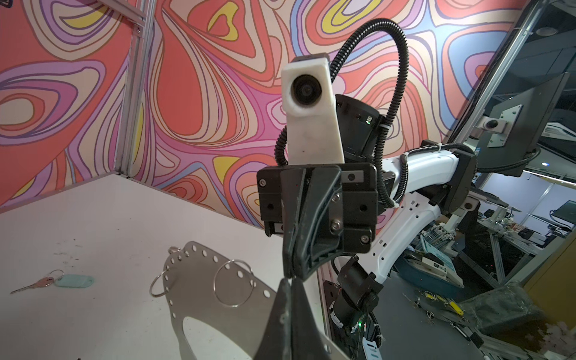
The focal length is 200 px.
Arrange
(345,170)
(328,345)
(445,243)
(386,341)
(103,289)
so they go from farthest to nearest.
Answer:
(445,243), (386,341), (103,289), (345,170), (328,345)

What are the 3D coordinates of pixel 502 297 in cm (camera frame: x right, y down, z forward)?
(193.3, 102.7, 182.5)

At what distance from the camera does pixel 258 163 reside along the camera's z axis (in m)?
0.707

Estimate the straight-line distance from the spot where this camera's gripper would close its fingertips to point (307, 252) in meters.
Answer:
0.021

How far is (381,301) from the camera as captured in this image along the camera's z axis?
0.606 meters

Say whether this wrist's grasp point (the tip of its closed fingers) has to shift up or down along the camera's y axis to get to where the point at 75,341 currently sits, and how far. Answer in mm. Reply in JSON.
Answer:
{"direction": "down", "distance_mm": 166}

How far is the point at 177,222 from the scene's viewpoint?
1.871ft

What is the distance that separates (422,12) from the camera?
1.885ft

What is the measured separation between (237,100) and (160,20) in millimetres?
305

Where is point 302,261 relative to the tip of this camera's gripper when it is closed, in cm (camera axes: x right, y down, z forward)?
(0.7, -1.2, 0.4)

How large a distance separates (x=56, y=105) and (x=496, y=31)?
1180 mm

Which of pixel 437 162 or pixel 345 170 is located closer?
pixel 345 170

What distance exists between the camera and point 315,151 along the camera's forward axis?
0.575ft

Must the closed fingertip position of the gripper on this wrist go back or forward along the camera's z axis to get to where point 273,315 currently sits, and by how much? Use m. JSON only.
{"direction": "back", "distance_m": 0.024}

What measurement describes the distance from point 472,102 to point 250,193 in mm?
776

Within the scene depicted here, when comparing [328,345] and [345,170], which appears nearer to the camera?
[328,345]

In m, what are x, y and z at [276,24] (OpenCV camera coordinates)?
(-0.040, -0.420, 0.591)

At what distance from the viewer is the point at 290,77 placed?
0.139m

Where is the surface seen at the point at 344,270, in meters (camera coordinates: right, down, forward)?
(0.123, 0.196, 0.451)

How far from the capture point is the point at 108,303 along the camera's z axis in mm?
339

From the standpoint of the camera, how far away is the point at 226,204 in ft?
2.484

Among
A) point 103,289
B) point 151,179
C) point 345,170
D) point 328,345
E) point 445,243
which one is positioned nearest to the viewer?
point 328,345

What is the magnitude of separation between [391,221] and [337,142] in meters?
0.362

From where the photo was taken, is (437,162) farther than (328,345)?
Yes

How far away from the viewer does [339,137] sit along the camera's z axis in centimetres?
16.4

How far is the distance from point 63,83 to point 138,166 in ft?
1.009

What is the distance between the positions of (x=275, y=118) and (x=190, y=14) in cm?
37.1
